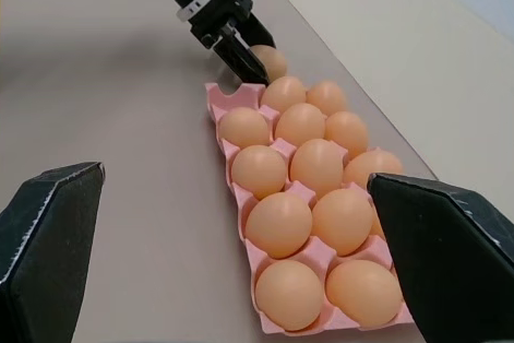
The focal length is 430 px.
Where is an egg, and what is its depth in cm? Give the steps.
Location: (288, 291)
Opposite edges: (264, 270), (317, 317)
Size in the image = √((317 - 264)² + (317 - 270)²) = 71 px
Actual size ≈ 3.8 cm
Depth = focal length · actual size / size in the image = 430 · 3.8 / 71 = 23.0 cm
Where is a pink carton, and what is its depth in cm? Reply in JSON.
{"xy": [315, 253], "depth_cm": 27.0}
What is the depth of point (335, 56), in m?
0.536
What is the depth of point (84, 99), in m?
0.386
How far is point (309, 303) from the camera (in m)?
0.237
